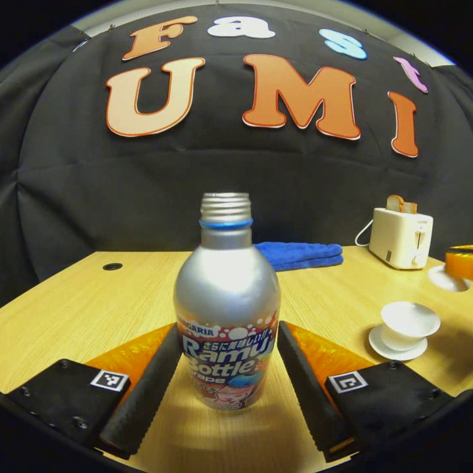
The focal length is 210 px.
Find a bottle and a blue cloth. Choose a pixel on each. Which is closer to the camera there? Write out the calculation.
Bottle: at (226, 297), depth: about 9.5 cm
Blue cloth: at (288, 255), depth: about 48.7 cm
Depths: 9.5 < 48.7
Closer to the camera: bottle
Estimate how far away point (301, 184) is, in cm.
52.2
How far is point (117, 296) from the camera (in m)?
0.333
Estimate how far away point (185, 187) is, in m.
0.511
